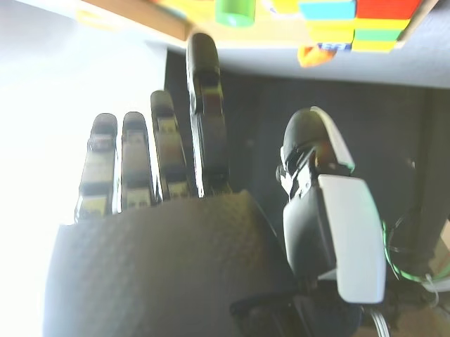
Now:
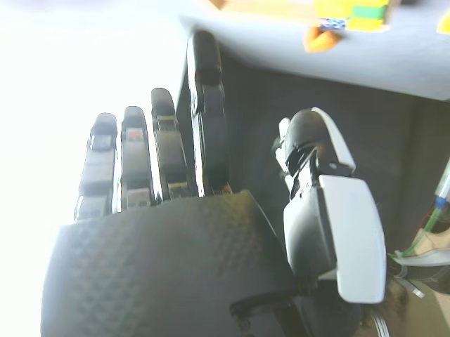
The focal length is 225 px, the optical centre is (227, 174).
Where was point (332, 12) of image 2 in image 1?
[324, 37]
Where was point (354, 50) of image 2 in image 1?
[355, 54]
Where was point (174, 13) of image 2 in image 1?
[139, 39]
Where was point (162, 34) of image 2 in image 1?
[129, 64]
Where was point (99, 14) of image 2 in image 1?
[49, 59]
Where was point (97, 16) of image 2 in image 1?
[47, 62]
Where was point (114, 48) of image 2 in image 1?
[75, 93]
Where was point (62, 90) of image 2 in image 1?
[23, 153]
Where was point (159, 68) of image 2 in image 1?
[133, 103]
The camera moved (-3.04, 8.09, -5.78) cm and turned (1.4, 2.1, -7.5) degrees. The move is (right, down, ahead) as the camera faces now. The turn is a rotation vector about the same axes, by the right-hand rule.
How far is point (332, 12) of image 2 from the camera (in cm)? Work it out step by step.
Match in image 1: (324, 37)
Lens distortion: too large to triangulate
Depth by eye ≈ 22.5 cm
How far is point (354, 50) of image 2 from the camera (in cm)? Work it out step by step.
Match in image 1: (355, 54)
Lens distortion: too large to triangulate
Depth by eye ≈ 40.0 cm
